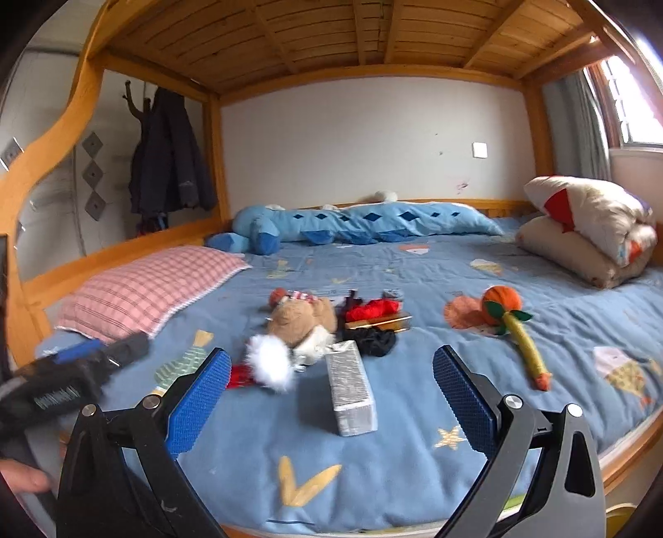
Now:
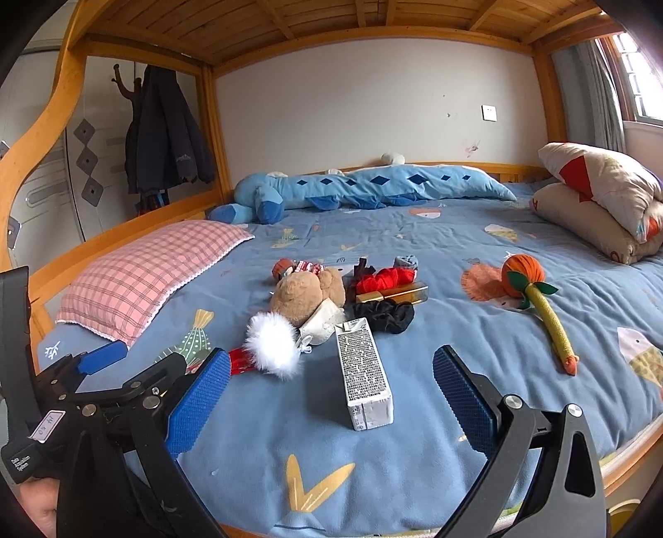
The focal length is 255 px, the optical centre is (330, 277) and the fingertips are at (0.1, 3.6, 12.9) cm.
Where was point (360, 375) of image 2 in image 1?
[346, 386]
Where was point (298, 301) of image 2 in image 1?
[293, 325]
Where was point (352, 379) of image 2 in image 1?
[339, 389]
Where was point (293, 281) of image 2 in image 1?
[289, 307]
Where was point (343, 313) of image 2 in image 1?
[333, 338]
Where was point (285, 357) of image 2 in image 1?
[280, 373]
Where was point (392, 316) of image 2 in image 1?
[377, 341]
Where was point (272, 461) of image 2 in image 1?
[267, 462]
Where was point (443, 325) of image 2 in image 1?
[423, 349]
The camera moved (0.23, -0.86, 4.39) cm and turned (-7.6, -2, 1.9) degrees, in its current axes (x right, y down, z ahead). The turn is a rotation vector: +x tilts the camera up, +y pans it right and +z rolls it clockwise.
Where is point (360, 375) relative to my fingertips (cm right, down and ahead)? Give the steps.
In image 1: (346, 386)
Lens distortion: too large to triangulate
Estimated depth ~ 21.3 cm
Right of the camera ~ 2.6 cm
Down from the camera ~ 8.6 cm
Offset = (right, down, depth) - fingertips = (2.6, 8.6, 21.3) - (0.1, 3.6, 12.9) = (2.5, 5.0, 8.4) cm
Between the fingers? no
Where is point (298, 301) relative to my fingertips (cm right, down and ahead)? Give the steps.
In image 1: (293, 325)
Lens distortion: small
Without the rotation = (293, 325) rotated by (7.6, 2, -1.9) degrees = (304, 292)
Disparity in y = 292 - 301 = -9 px, too small to triangulate
Estimated depth ~ 33.5 cm
Right of the camera = (x - centre x) * depth / focal length = (298 - 330) * 33.5 / 255 = -4.2 cm
Down from the camera = (y - centre y) * depth / focal length = (301 - 277) * 33.5 / 255 = 3.2 cm
Offset = (right, down, depth) - fingertips = (-4.2, 3.2, 33.5) - (0.1, 3.6, 12.9) = (-4.3, -0.4, 20.6) cm
Between the fingers? no
